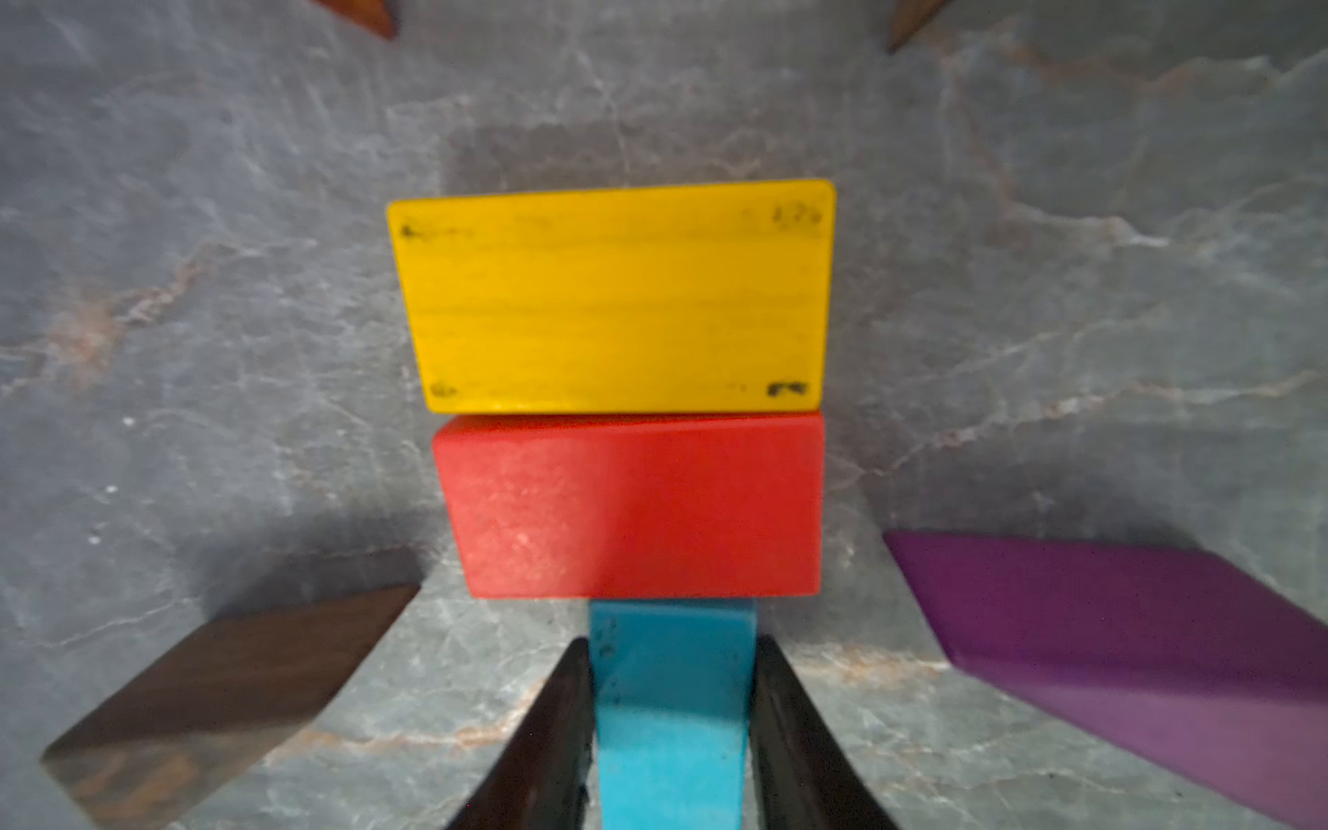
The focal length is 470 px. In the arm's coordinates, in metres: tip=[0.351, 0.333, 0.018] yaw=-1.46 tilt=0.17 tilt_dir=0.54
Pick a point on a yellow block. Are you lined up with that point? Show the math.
Yellow block: at (614, 298)
Where the gripper would land: (668, 671)
Error right in the picture ≈ -0.007 m
Error up in the picture ≈ 0.070 m
Picture right, in the arm's axes = (cos(yaw), sin(yaw)) = (cos(-1.46), sin(-1.46)) = (0.111, -0.994)
Picture up, in the arm's axes = (-sin(yaw), cos(yaw)) = (0.994, 0.111)
Move = error right × picture right + error up × picture up = -0.007 × (0.111, -0.994) + 0.070 × (0.994, 0.111) = (0.069, 0.015) m
New position = tip + move = (0.351, 0.333) + (0.069, 0.015) = (0.420, 0.348) m
Length of the move = √(0.069² + 0.015²) = 0.071 m
Lined up (within 0.02 m)? 0.071 ≥ 0.02, so no
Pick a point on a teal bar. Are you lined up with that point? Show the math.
Teal bar: at (671, 690)
Where the gripper would land: (668, 671)
Error right in the picture ≈ 0.001 m
Error up in the picture ≈ 0.004 m
Picture right, in the arm's axes = (cos(yaw), sin(yaw)) = (cos(-1.46), sin(-1.46)) = (0.111, -0.994)
Picture up, in the arm's axes = (-sin(yaw), cos(yaw)) = (0.994, 0.111)
Move = error right × picture right + error up × picture up = 0.001 × (0.111, -0.994) + 0.004 × (0.994, 0.111) = (0.004, -0.001) m
New position = tip + move = (0.351, 0.333) + (0.004, -0.001) = (0.355, 0.332) m
Length of the move = √(0.004² + (-0.001)²) = 0.004 m
Lined up (within 0.02 m)? 0.004 < 0.02, so yes
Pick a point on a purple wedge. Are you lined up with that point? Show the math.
Purple wedge: at (1121, 661)
Where the gripper would land: (668, 671)
Error right in the picture ≈ 0.064 m
Error up in the picture ≈ 0.026 m
Picture right, in the arm's axes = (cos(yaw), sin(yaw)) = (cos(-1.46), sin(-1.46)) = (0.111, -0.994)
Picture up, in the arm's axes = (-sin(yaw), cos(yaw)) = (0.994, 0.111)
Move = error right × picture right + error up × picture up = 0.064 × (0.111, -0.994) + 0.026 × (0.994, 0.111) = (0.033, -0.061) m
New position = tip + move = (0.351, 0.333) + (0.033, -0.061) = (0.384, 0.272) m
Length of the move = √(0.033² + (-0.061)²) = 0.069 m
Lined up (within 0.02 m)? 0.069 ≥ 0.02, so no
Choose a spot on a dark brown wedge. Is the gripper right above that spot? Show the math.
Dark brown wedge: at (215, 690)
Where the gripper would land: (668, 671)
Error right in the picture ≈ -0.082 m
Error up in the picture ≈ 0.004 m
Picture right, in the arm's axes = (cos(yaw), sin(yaw)) = (cos(-1.46), sin(-1.46)) = (0.111, -0.994)
Picture up, in the arm's axes = (-sin(yaw), cos(yaw)) = (0.994, 0.111)
Move = error right × picture right + error up × picture up = -0.082 × (0.111, -0.994) + 0.004 × (0.994, 0.111) = (-0.005, 0.082) m
New position = tip + move = (0.351, 0.333) + (-0.005, 0.082) = (0.346, 0.415) m
Length of the move = √((-0.005)² + 0.082²) = 0.082 m
Lined up (within 0.02 m)? 0.082 ≥ 0.02, so no
